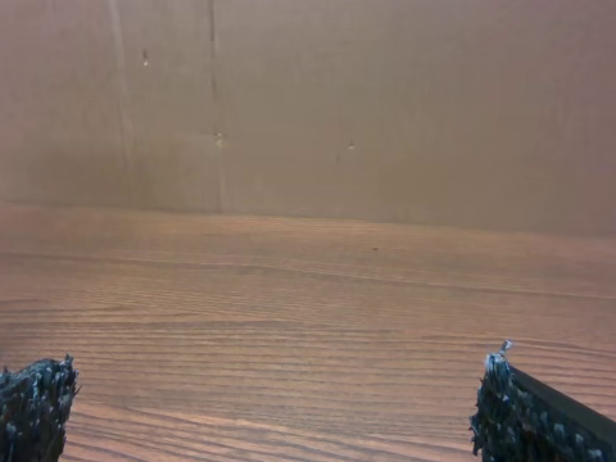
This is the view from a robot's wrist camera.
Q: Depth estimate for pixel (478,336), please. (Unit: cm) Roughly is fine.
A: 40 cm
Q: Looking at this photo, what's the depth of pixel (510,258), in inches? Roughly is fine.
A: 21 in
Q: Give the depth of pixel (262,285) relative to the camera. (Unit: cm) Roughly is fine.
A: 47 cm
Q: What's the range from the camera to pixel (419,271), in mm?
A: 506 mm
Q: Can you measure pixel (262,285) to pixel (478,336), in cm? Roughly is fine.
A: 22 cm
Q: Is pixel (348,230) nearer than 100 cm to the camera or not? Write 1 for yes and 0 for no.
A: 1
